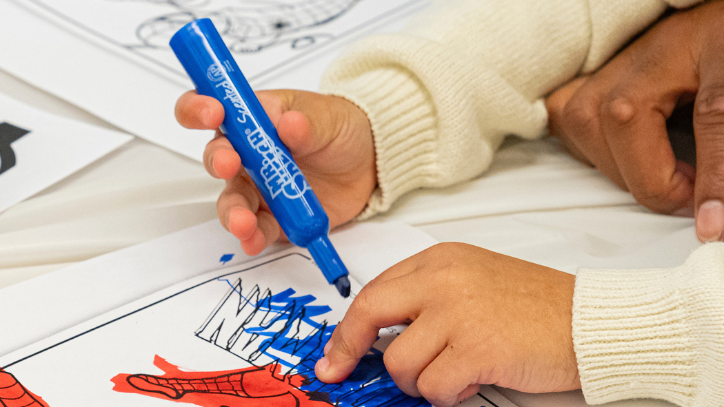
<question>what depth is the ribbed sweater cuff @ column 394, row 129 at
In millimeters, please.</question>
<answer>Depth: 444 millimeters.</answer>
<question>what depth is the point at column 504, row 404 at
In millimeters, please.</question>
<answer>Depth: 346 millimeters.</answer>
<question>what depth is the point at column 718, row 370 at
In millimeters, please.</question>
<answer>Depth: 323 millimeters.</answer>
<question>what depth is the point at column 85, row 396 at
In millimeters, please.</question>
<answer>Depth: 343 millimeters.</answer>
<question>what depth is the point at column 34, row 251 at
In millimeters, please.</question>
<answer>Depth: 413 millimeters.</answer>
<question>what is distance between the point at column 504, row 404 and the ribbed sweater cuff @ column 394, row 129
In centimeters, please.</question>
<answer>Estimated: 14.8 centimeters.</answer>
